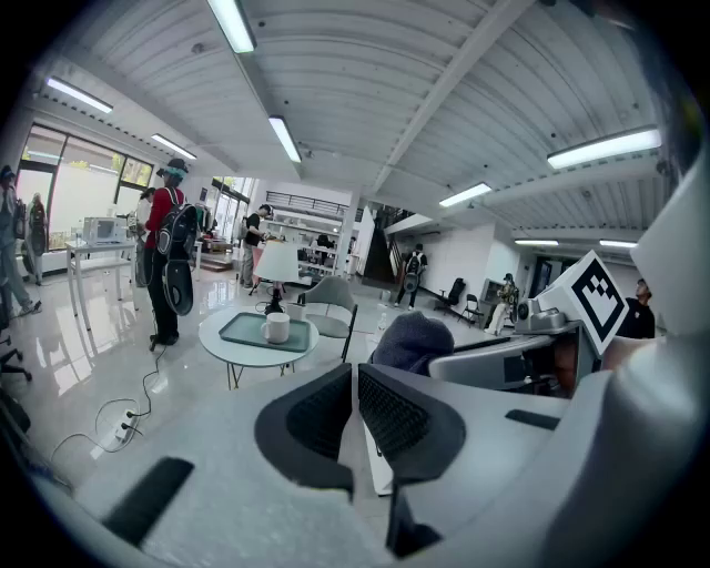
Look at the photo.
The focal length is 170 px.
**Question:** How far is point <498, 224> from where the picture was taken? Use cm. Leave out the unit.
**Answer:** 362.7

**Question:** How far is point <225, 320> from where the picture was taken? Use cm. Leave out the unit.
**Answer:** 59.4

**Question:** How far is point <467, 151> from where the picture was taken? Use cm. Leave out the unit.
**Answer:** 170.8

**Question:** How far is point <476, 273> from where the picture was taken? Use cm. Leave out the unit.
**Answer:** 401.9

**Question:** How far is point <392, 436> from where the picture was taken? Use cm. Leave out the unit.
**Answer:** 7.1

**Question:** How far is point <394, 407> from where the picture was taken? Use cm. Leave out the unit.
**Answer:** 7.2

